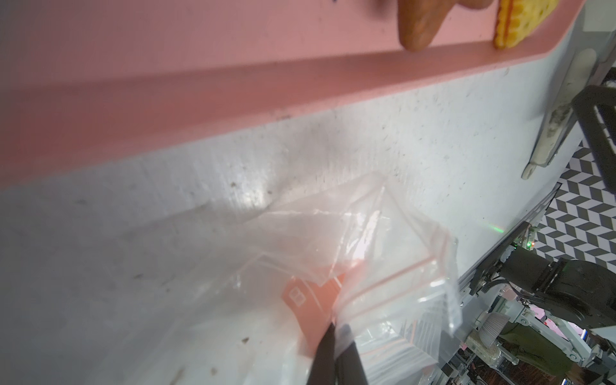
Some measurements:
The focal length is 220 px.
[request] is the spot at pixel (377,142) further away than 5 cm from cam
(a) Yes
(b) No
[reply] (a)
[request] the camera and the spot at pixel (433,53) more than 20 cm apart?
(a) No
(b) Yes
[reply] (a)
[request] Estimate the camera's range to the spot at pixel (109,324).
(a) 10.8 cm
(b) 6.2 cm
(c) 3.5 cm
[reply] (b)
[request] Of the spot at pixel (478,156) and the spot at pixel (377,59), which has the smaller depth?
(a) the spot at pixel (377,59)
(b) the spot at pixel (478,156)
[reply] (a)
